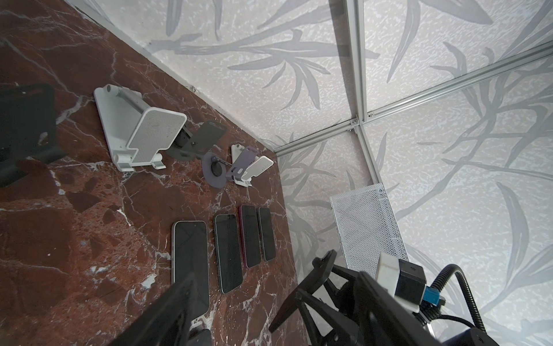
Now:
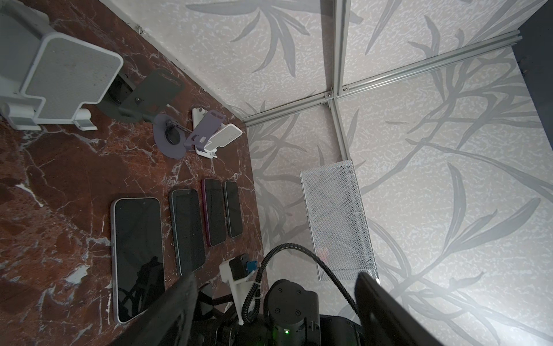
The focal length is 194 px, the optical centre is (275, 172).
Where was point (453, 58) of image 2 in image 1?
[487, 74]
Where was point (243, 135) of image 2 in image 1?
[274, 165]
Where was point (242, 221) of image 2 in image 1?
[275, 245]
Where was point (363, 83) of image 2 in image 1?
[388, 108]
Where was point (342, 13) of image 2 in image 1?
[357, 54]
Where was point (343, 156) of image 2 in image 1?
[374, 180]
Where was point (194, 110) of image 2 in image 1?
[233, 146]
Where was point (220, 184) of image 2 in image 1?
[255, 210]
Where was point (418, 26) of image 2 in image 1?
[438, 52]
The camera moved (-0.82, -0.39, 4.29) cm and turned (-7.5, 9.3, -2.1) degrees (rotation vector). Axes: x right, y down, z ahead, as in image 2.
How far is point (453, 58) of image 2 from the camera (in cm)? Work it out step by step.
Same point in image 1: (487, 74)
Lens distortion: small, but non-square pixels can throw off triangulation
Depth by eye ≈ 65.7 cm
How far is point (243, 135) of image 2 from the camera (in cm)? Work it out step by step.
Same point in image 1: (274, 165)
Lens distortion: small
With the camera's turn undone = (274, 165) rotated by (7.5, -9.3, 2.1) degrees = (243, 138)
Shift in y = 138 - 135 = 3 px, too small to triangulate
Depth by eye ≈ 75.9 cm
